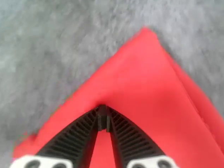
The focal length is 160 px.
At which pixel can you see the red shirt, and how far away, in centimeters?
(148, 91), 12.8 centimeters

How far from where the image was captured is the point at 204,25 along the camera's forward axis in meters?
0.116

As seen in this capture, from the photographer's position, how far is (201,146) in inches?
5.60

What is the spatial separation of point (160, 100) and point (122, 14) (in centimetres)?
7.3

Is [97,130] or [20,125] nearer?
[97,130]

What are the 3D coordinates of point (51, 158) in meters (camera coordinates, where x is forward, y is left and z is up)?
(0.075, 0.028, -0.035)

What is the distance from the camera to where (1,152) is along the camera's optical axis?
0.523 ft

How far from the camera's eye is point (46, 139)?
143mm

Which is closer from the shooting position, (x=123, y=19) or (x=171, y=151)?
(x=123, y=19)

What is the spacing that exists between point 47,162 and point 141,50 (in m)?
0.091

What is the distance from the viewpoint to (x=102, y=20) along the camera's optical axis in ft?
0.381

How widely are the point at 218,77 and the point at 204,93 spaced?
1.7cm

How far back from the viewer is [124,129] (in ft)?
0.339

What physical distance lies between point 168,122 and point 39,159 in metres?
0.103

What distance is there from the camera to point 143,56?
4.65 inches

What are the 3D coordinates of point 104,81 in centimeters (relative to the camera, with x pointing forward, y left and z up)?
(12.5, 0.6, 0.2)

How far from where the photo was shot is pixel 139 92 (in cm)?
12.9
